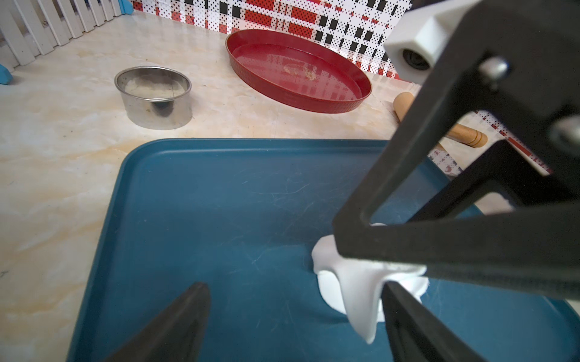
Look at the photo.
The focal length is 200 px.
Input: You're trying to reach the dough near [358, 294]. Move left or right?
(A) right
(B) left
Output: (A) right
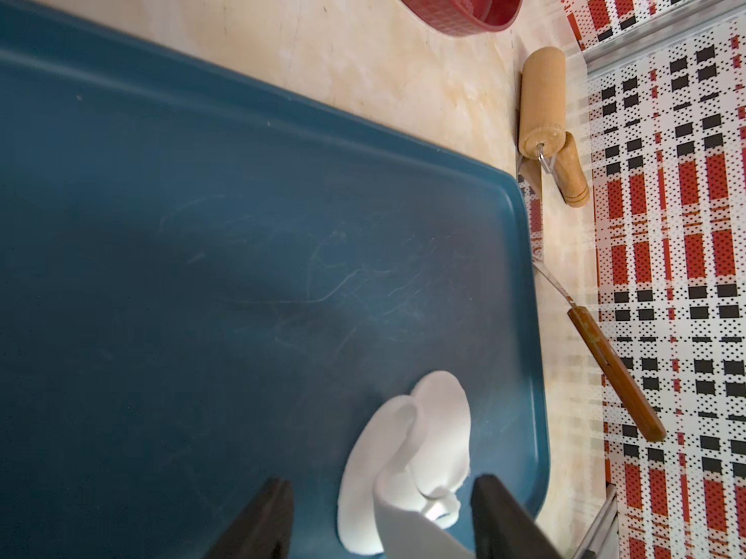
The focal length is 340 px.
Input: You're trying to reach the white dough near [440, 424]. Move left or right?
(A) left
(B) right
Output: (B) right
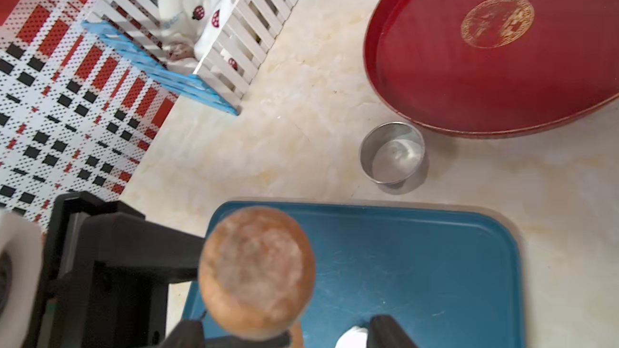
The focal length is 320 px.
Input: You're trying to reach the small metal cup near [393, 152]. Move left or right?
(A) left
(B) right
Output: (B) right
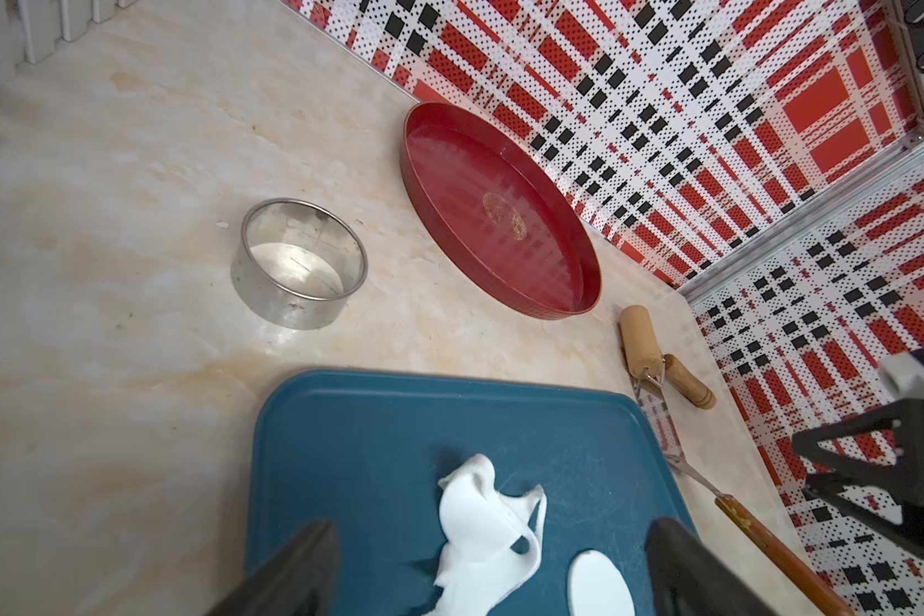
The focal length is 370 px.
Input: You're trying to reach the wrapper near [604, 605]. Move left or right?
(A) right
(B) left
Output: (A) right
